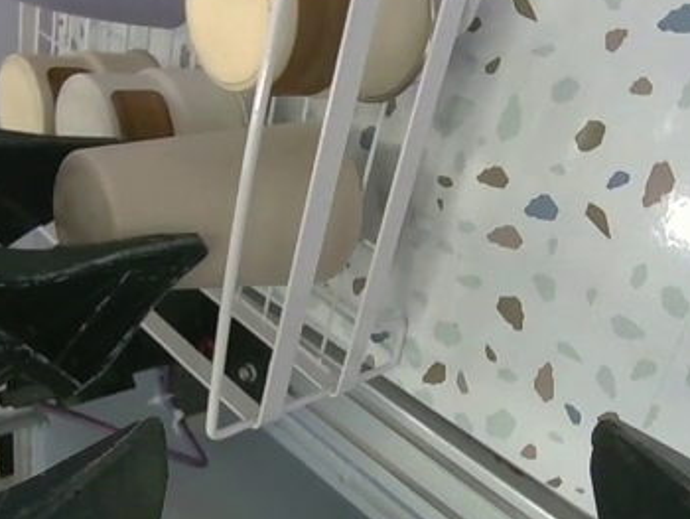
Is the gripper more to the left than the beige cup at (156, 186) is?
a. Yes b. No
b.
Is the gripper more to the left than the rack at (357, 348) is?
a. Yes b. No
b.
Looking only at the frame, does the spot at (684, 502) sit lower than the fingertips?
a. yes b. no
a.
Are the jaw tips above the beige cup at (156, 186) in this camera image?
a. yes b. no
b.
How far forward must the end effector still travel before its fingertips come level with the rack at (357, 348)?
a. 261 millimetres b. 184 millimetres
b.
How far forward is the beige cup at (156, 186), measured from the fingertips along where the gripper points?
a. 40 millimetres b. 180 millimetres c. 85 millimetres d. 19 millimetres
b.
